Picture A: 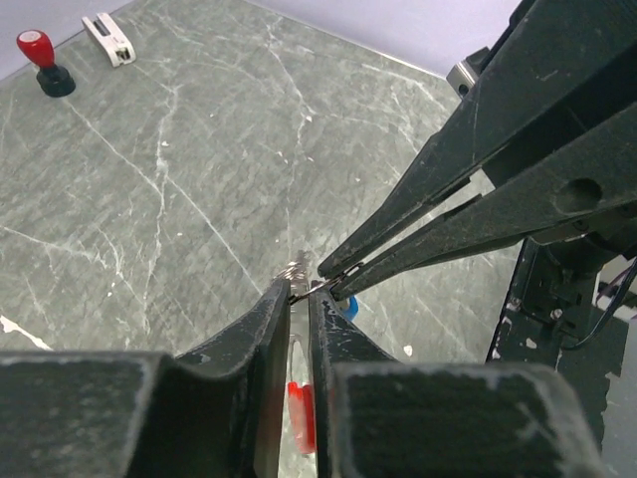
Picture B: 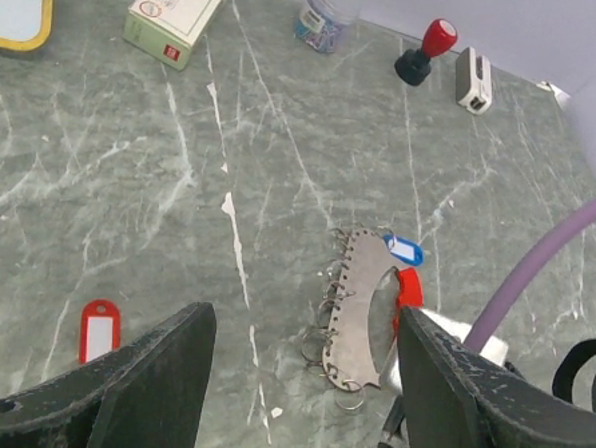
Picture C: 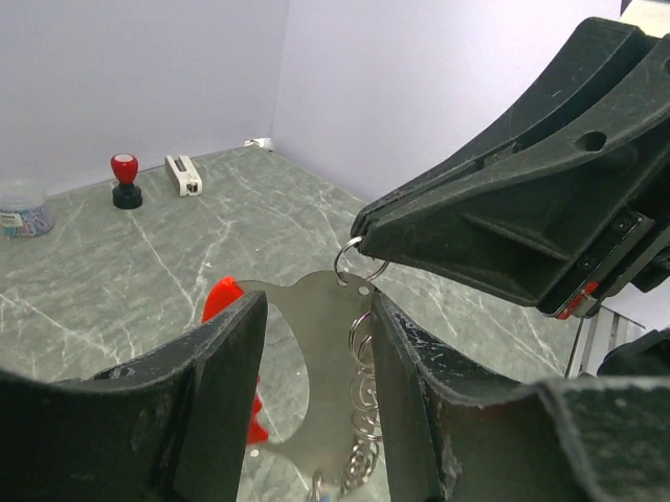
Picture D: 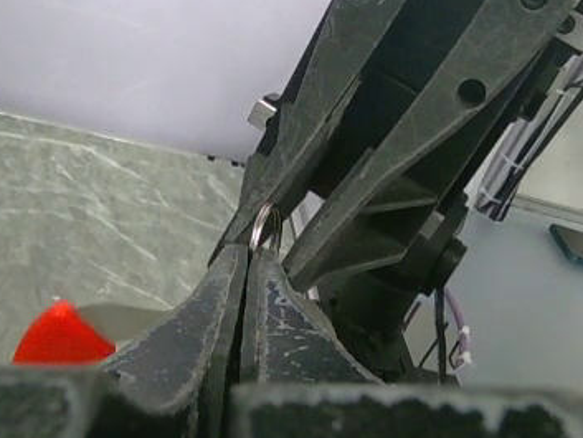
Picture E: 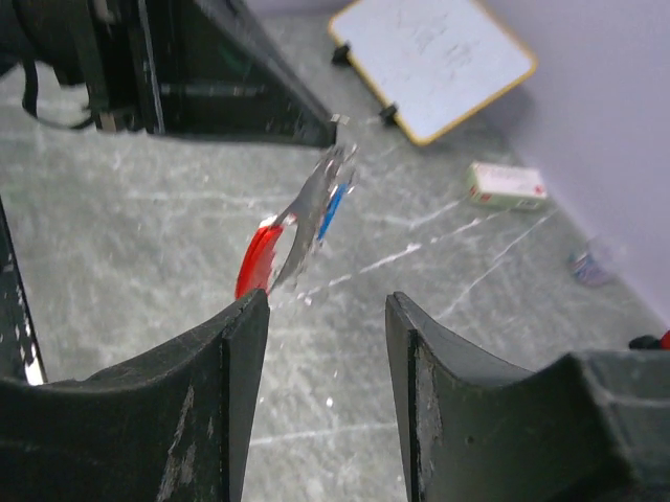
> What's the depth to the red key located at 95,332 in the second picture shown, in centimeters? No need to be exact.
Around 32 cm.
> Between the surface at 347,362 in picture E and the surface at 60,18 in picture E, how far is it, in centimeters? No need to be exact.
37 cm
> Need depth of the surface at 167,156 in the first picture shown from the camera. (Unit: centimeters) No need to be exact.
The surface at 167,156 in the first picture shown sits about 49 cm away.
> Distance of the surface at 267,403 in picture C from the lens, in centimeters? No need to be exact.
Looks like 41 cm.
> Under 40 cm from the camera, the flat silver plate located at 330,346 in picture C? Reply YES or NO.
YES
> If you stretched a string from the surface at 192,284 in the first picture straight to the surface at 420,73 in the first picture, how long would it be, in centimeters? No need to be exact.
roughly 48 cm
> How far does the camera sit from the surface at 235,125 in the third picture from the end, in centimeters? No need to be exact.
Close to 85 cm.
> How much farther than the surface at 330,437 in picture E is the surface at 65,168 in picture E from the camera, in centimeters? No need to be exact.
Around 8 cm, I think.
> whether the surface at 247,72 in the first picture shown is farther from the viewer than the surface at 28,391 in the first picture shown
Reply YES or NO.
YES
